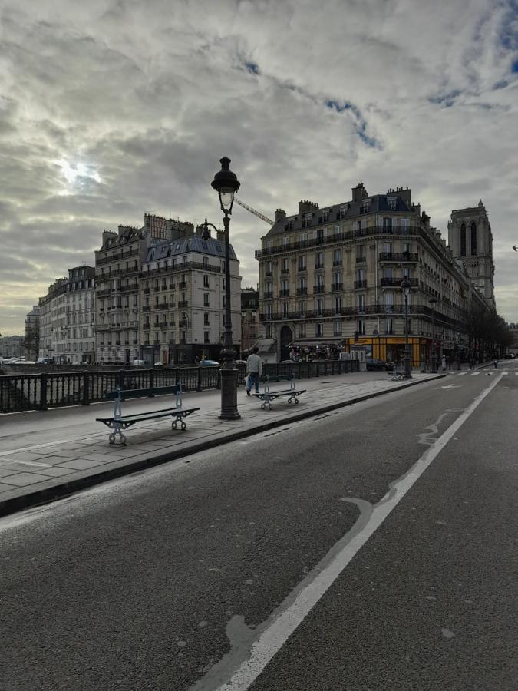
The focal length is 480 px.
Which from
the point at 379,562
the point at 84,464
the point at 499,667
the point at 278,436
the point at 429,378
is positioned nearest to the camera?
the point at 499,667

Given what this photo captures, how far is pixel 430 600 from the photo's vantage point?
122 inches

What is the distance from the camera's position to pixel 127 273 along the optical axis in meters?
72.5

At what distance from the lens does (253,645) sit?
8.68ft

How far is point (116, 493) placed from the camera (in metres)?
5.66

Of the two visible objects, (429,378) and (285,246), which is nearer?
(429,378)

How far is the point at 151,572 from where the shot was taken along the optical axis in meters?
3.53

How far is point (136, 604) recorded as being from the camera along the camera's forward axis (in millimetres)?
3074

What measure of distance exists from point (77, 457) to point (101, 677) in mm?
5020

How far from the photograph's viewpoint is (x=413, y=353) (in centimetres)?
5356

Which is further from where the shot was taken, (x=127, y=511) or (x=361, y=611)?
(x=127, y=511)

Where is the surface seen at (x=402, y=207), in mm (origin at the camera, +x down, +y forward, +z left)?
(-15693, 54312, -16349)

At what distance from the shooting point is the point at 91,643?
8.79 feet

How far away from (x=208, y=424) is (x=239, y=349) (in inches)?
2525

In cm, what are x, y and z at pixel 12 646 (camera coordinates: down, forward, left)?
(168, 266, 138)

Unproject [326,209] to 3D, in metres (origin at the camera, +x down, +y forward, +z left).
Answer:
(-16.91, 59.53, -8.43)

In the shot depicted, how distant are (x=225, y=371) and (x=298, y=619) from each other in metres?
8.40

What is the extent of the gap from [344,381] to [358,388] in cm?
619

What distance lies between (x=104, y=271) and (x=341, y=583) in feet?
261

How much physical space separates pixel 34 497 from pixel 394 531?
3848mm

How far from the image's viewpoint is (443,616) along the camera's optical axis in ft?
9.51

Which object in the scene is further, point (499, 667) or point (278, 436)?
point (278, 436)

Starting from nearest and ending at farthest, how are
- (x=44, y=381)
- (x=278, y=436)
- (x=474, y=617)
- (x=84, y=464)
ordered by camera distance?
(x=474, y=617) → (x=84, y=464) → (x=278, y=436) → (x=44, y=381)
